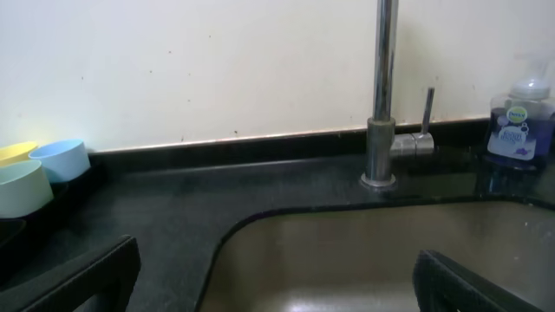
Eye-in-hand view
Suppose the faucet stays put and the white cup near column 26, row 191 is blown toward it. Would the white cup drift to the right in the photo? Answer: yes
From the camera's view, which way should the faucet not be slid if it is meant to get closer to the white cup sideways: left or right? Answer: right
